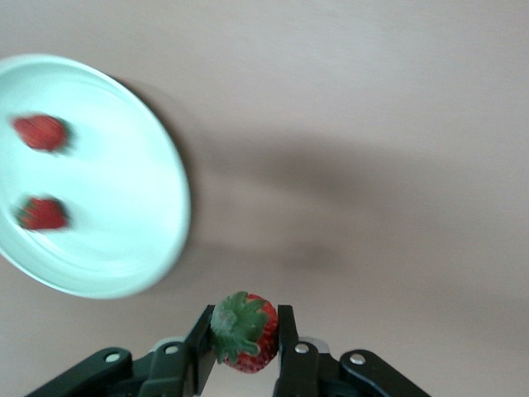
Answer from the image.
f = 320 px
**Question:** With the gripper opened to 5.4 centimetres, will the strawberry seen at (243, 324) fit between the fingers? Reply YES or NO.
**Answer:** YES.

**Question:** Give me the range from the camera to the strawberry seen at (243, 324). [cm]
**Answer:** Approx. 13.3 centimetres.

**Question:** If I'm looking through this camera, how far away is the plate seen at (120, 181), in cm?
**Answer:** Approx. 27.0 centimetres.

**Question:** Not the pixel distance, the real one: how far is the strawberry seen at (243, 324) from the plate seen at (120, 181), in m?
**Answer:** Approx. 0.191 metres.

